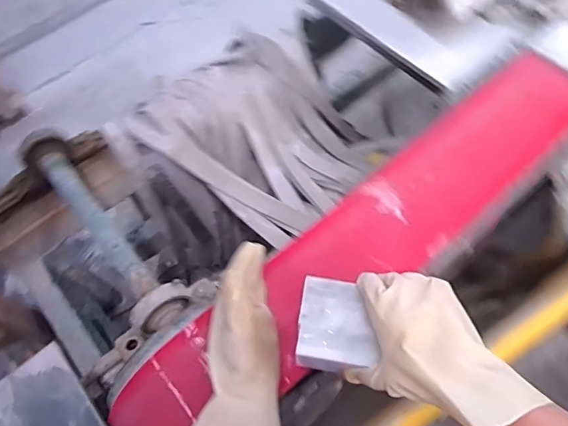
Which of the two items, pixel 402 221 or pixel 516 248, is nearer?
pixel 402 221

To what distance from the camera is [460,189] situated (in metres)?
0.637

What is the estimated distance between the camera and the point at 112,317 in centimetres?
140.1

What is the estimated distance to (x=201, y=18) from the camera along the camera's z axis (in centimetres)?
203.7

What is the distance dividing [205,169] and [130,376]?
20.48 inches

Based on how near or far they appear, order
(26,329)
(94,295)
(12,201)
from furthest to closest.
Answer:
(94,295) > (26,329) > (12,201)

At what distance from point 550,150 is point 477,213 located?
0.143 m

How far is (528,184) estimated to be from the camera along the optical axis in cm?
66.2

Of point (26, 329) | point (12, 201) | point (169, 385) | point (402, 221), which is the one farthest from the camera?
point (26, 329)

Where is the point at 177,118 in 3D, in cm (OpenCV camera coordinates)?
(-23.4, -20.7, 104.5)

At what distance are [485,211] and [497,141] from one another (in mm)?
103

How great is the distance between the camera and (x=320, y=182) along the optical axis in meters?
1.055

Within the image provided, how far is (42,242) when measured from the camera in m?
1.036

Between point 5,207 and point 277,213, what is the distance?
530mm

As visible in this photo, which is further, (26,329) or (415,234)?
(26,329)

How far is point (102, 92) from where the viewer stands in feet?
6.061

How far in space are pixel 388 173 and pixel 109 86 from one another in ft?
5.046

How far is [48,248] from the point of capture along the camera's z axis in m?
1.068

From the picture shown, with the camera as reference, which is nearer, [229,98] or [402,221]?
[402,221]

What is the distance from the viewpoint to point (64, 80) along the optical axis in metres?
1.889

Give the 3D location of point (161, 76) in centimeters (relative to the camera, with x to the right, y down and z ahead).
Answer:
(-49.8, -55.9, 194.4)

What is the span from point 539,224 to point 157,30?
5.496 feet

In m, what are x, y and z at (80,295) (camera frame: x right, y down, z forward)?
(-0.514, 0.208, 1.209)
